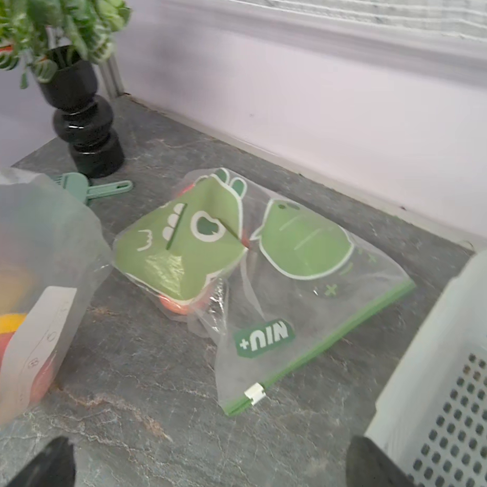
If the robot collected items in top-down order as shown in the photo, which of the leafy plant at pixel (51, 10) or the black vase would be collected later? the black vase
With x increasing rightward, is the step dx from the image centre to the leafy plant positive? no
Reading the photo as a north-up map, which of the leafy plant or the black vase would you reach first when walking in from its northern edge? the leafy plant
